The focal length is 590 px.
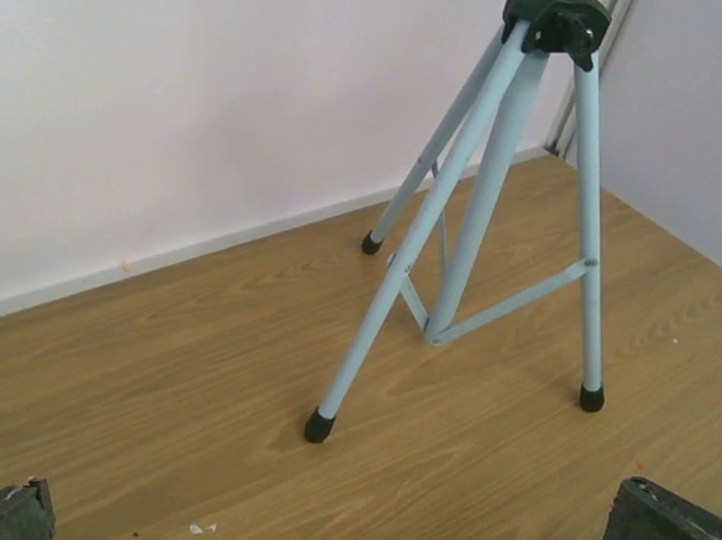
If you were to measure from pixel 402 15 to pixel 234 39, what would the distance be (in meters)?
0.182

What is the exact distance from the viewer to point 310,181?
0.663 meters

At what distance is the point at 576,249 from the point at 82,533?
567 mm

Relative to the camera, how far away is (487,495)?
0.436 metres

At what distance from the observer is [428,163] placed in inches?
20.08

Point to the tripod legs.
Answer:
(444, 239)

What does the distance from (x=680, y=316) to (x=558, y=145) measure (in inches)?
13.86

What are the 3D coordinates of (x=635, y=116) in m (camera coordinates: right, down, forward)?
(0.355, -0.198, 0.803)

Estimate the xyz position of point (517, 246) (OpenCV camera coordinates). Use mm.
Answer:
(173, -25, 676)

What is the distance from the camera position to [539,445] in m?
0.478

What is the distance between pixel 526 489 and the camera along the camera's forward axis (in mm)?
445

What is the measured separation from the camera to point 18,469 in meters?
0.391

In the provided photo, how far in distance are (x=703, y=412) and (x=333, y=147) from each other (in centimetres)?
43.7

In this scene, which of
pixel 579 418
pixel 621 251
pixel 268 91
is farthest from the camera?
pixel 621 251

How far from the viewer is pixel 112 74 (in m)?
0.464

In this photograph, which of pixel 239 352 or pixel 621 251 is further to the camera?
pixel 621 251

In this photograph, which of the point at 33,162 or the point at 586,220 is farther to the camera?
the point at 33,162

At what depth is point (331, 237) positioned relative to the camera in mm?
639
